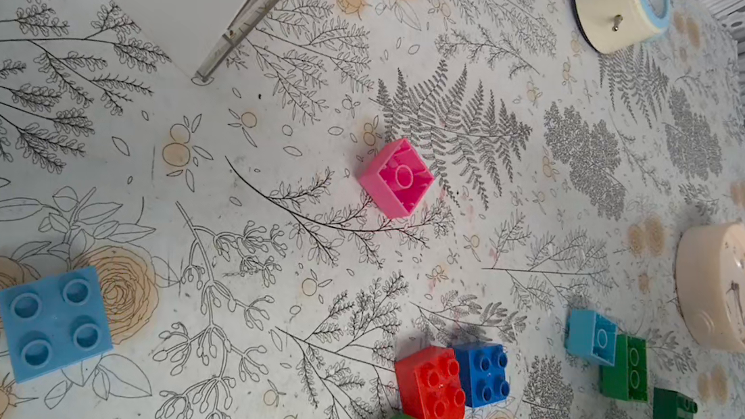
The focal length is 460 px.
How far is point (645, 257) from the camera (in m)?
0.45
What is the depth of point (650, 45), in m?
0.52
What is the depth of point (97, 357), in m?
0.19
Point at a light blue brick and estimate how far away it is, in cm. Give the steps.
Position in the image: (55, 324)
Opposite edges: (44, 278), (67, 366)
Size in the image = sqrt((67 - 44)**2 + (366 - 278)**2) = 91 px
Real size ~ 3.2 cm
Depth = focal length * real size / size in the image = 460 * 3.2 / 91 = 16.2 cm
